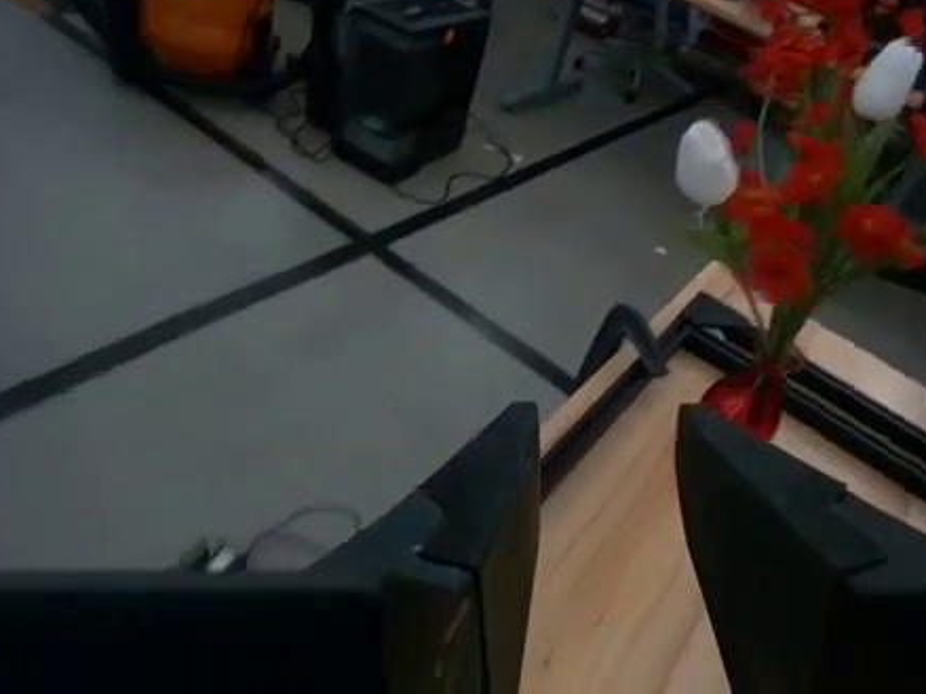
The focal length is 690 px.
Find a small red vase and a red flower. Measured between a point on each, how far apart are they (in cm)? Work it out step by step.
Small red vase: at (745, 395), depth: about 56.9 cm
Red flower: at (876, 237), depth: about 40.2 cm
Offset across the image: about 11.6 cm
Depth offset = 56.9 - 40.2 = 16.7 cm
Distance = sqrt(offset across the image^2 + depth offset^2) = sqrt(11.6^2 + 16.7^2) = 20.3 cm
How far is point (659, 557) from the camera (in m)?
0.49
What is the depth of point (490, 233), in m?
2.37
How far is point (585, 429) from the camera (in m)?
0.56
